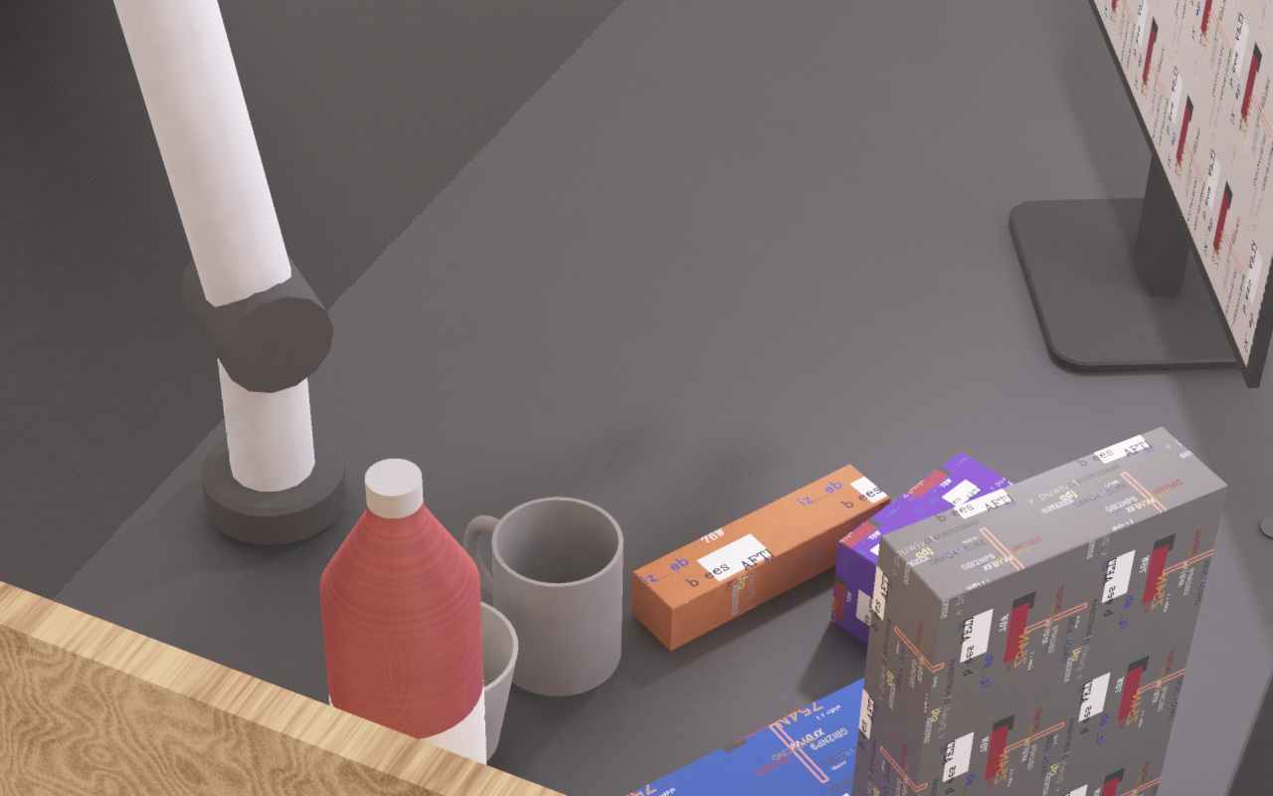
* **the mug near 556,615 or the bottle near 406,620 nearer camera:** bottle
* **the spot at 893,578 observed depth (m):** 1.27
* **the monitor near 1200,182 distance from viewpoint (m):** 1.73
* **nearest pick (the box near 752,557, the spot at 124,292):** box near 752,557
